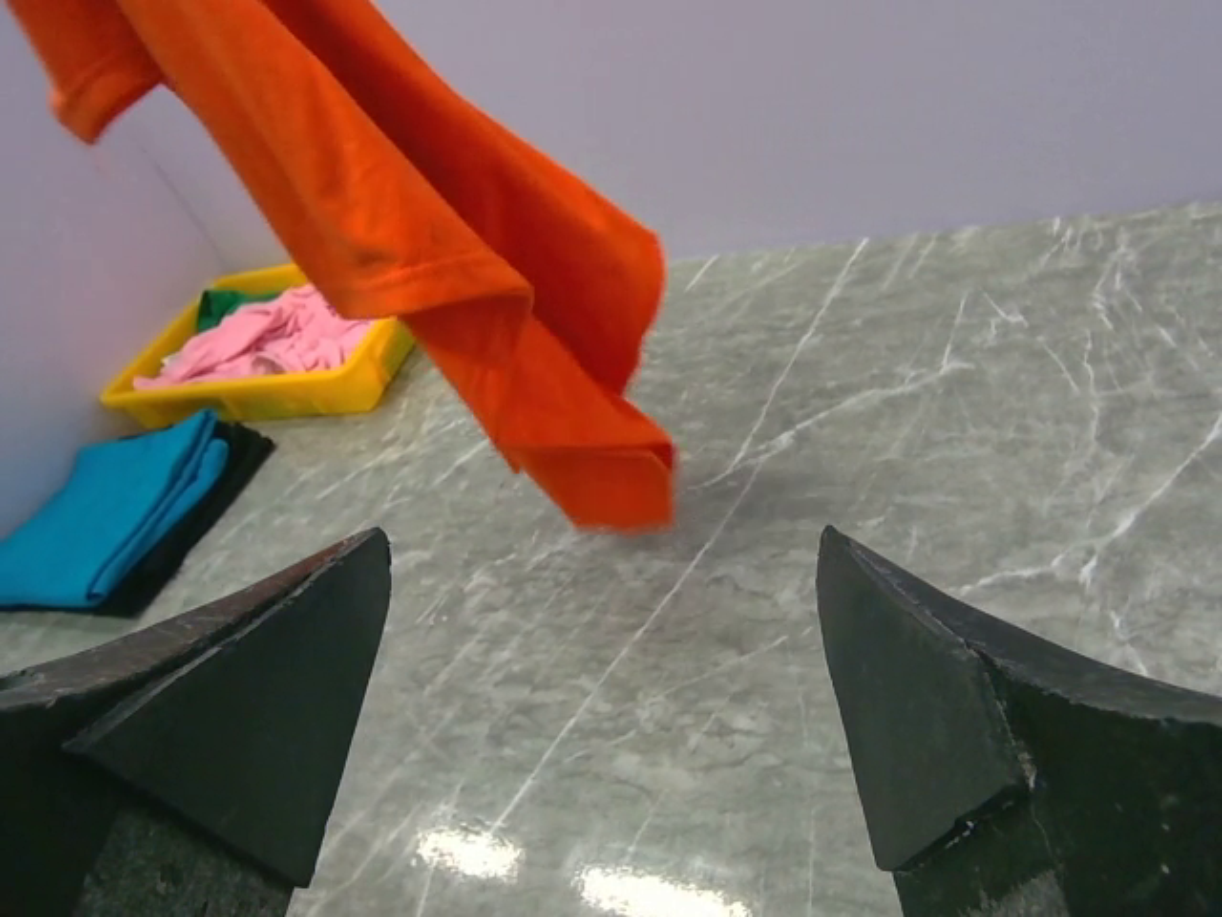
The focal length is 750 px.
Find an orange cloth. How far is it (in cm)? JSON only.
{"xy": [409, 205], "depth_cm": 30.2}
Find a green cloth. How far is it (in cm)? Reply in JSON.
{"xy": [218, 304], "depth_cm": 96.6}
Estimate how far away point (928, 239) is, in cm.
68.8
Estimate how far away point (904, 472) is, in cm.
51.0
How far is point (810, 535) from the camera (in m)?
0.497
